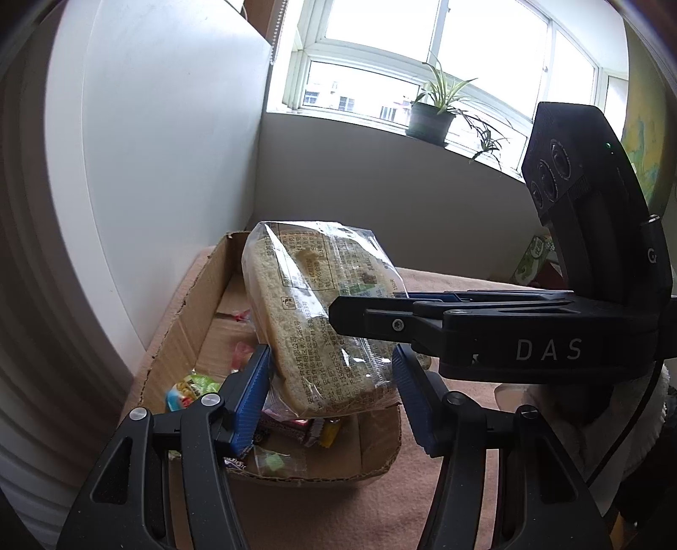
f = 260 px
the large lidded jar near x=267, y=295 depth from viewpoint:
Not in the image
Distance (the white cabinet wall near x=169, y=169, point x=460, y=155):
77.8 cm
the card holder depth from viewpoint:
Card holder not found
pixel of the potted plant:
x=431, y=118
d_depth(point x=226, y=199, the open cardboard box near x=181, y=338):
28.6 cm
